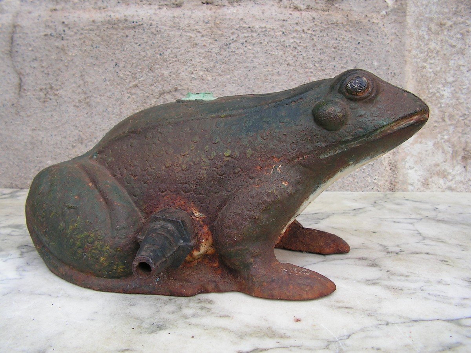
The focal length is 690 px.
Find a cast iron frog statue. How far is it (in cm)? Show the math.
Pixel: (215, 190)
Endpoints: (40, 250), (427, 114)
Size in pixels = sqrt((427 - 40)**2 + (250 - 114)**2) = 410 px
Physical size ~ 23.0 cm
Distance from the camera = focal length * physical size / size in pixels = 690 * 23.0 / 410 = 38.7 cm
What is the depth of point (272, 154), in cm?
38.4
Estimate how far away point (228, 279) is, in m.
0.392
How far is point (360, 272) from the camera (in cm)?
41.5
